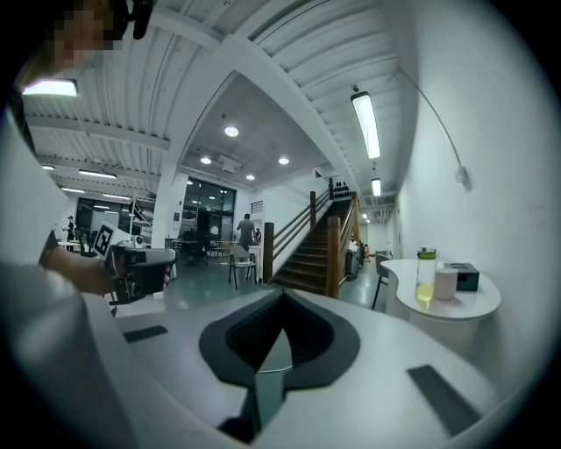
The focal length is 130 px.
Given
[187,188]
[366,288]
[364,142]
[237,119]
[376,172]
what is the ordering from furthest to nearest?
[187,188], [237,119], [376,172], [366,288], [364,142]

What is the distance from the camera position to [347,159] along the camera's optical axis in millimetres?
2416

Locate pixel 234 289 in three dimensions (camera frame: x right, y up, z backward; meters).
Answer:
(-0.931, -1.231, -2.277)

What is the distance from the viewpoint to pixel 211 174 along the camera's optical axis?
7.063 meters

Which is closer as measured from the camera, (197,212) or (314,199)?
(314,199)

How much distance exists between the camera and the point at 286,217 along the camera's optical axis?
334.6 cm

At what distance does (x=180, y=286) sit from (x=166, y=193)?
181.4cm

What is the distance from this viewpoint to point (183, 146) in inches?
66.12

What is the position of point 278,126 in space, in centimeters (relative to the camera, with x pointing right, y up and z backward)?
(-20.9, 383.9, -447.7)

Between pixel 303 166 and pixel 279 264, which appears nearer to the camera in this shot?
pixel 279 264

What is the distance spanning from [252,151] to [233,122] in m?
1.937

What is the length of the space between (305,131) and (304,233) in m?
2.946

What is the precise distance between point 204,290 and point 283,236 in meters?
2.057

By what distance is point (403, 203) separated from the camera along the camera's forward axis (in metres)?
2.411

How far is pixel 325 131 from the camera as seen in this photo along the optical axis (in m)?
1.563

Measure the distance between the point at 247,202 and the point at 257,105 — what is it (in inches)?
233.62

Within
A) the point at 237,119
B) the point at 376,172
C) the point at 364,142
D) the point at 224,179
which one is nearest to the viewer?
the point at 364,142

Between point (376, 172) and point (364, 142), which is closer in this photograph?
point (364, 142)

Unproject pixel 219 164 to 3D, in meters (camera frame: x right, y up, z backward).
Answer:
(-3.642, 3.443, -6.717)

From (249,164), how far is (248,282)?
670.2 centimetres

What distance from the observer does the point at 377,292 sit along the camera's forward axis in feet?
4.731

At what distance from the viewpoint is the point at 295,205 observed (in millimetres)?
3732

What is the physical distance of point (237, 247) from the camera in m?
2.853
